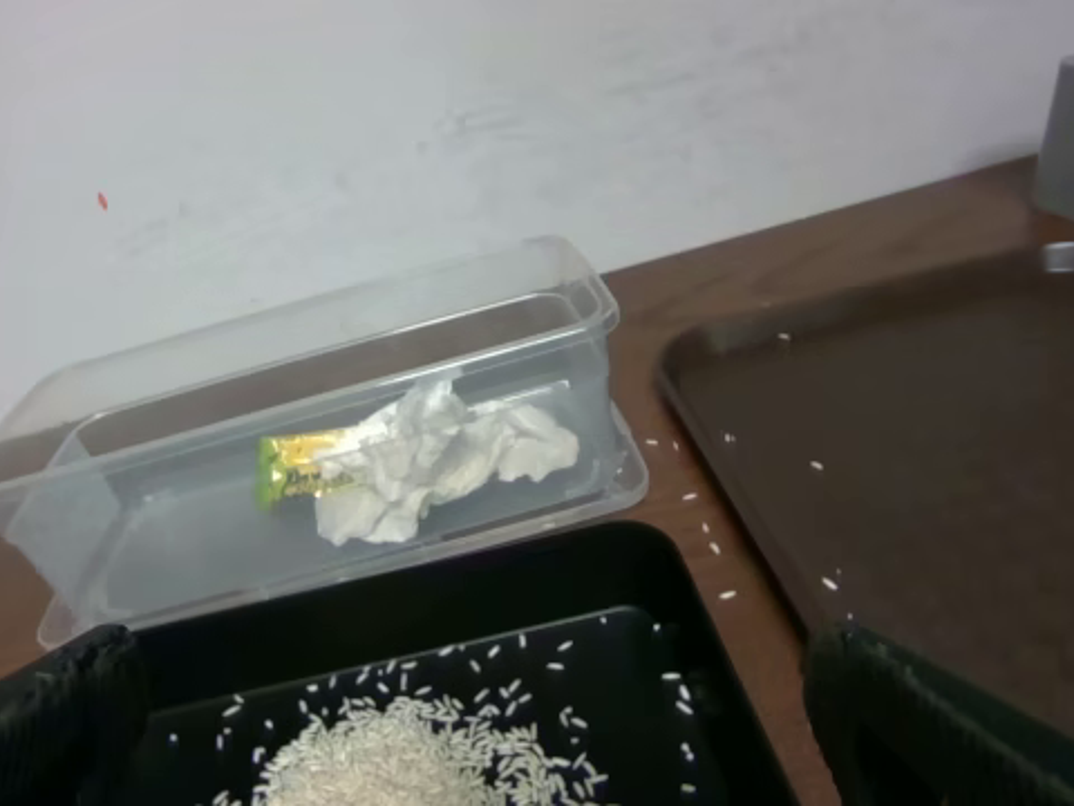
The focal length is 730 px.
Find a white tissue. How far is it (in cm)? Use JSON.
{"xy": [428, 448], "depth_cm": 35.1}
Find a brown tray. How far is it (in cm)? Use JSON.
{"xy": [969, 383], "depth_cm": 37.8}
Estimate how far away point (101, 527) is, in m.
0.388
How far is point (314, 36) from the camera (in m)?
0.516
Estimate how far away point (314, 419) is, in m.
0.334
